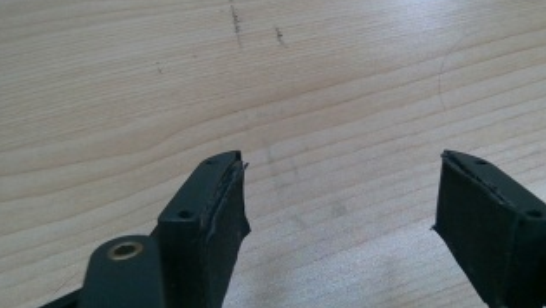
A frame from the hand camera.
Find the depth of the surface at (x=217, y=116). (Unit: cm) Number only. 17.7
Find the depth of the surface at (x=33, y=151). (Unit: cm) Number only. 17.8
Find the depth of the surface at (x=403, y=246). (Unit: cm) Number only. 13.6
Find the depth of the surface at (x=259, y=104). (Unit: cm) Number only. 17.8
Find the depth of the surface at (x=255, y=134). (Unit: cm) Number only. 16.9
Find the depth of the surface at (x=392, y=121). (Unit: cm) Number only. 16.5
Can you tell if the surface at (x=175, y=239) is more than 10 centimeters away from the camera? Return a boolean. False
Could you tell me how far apart the surface at (x=33, y=151) and the surface at (x=255, y=134) really are, in cm? Number only. 10.0
